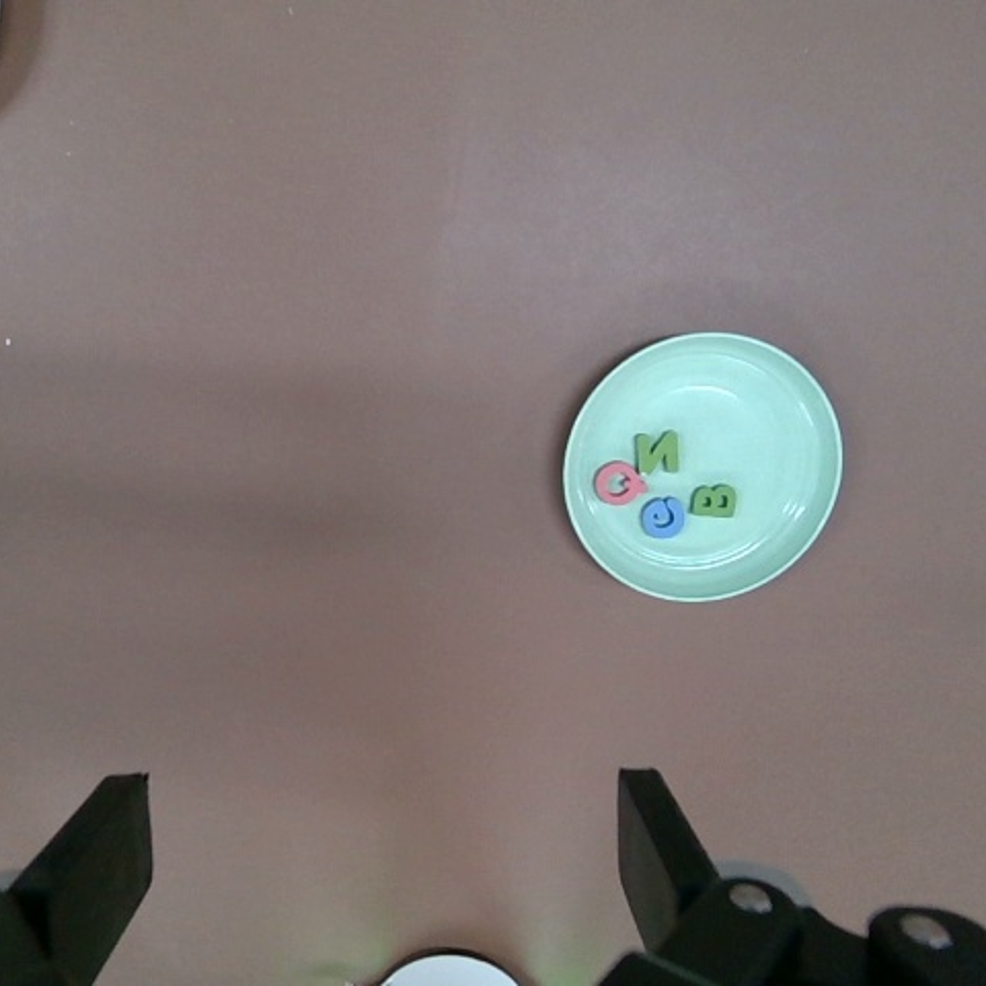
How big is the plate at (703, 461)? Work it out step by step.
Physical span ≈ 20.0 cm
Opposite edges: (563, 467), (841, 467)
Apparent span = 841 - 563 = 278 px
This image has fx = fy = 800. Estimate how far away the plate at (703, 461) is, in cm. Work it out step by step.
Depth = focal length · physical span / apparent span = 800 · 20.0 / 278 = 57.6 cm
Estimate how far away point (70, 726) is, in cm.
67.2
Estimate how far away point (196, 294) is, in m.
0.580
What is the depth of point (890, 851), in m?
0.659
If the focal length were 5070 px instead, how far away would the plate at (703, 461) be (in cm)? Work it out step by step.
Depth = focal length · physical span / apparent span = 5070 · 20.0 / 278 = 364.7 cm
